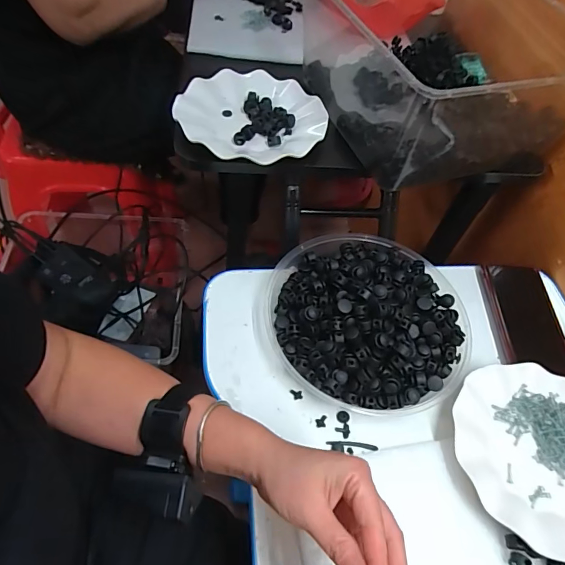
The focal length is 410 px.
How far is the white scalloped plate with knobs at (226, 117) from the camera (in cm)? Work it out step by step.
Edge pixels: (172, 106), (327, 128)
Actual span ~ 20.2 cm
Span in the image = sqrt((327 - 172)**2 + (128 - 106)**2) = 157 px
Depth = focal length * actual span / span in the image = 410 * 20.2 / 157 = 52.8 cm
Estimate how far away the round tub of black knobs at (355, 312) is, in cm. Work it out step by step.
Edge pixels: (271, 325), (461, 325)
Actual span ~ 21.7 cm
Span in the image = 461 - 271 = 190 px
Depth = focal length * actual span / span in the image = 410 * 21.7 / 190 = 46.8 cm
